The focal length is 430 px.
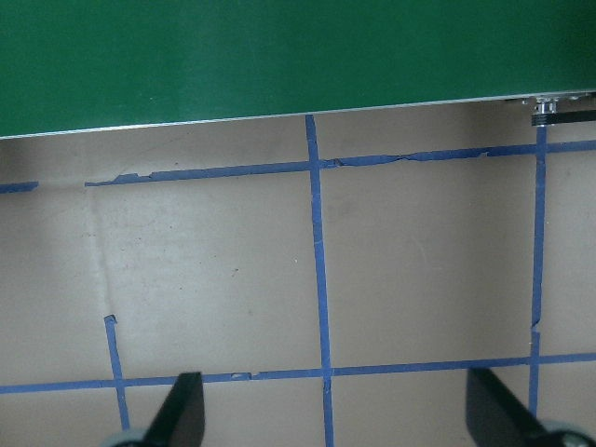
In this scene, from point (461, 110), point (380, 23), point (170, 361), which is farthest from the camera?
point (170, 361)

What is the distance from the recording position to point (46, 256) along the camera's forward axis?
1.606 feet

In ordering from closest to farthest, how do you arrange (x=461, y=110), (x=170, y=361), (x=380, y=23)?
1. (x=380, y=23)
2. (x=461, y=110)
3. (x=170, y=361)

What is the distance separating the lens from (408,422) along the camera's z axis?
51.7 cm

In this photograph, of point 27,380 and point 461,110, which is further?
point 27,380

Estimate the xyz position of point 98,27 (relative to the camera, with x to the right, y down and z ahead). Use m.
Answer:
(-0.176, -0.169, 0.372)

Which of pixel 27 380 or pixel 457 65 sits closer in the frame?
pixel 457 65

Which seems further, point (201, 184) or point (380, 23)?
point (201, 184)

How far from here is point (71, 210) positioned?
0.479m

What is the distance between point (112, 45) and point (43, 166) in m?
0.178

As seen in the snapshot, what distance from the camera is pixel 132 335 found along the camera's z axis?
0.505 metres

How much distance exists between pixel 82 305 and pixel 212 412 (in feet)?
0.653

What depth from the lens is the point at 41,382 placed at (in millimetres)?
519

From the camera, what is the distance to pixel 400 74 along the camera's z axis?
0.376 metres

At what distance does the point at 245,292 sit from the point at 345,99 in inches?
9.57

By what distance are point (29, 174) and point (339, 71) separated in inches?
13.99

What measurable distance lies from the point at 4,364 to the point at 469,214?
572 millimetres

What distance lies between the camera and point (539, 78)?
374 mm

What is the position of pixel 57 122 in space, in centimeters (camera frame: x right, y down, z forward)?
(-22.0, -9.0, 38.7)

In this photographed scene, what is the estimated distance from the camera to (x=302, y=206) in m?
0.473

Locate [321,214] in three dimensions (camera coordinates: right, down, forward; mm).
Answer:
(22, -9, 474)

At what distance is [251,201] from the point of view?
0.473 metres

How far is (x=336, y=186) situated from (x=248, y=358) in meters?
0.227
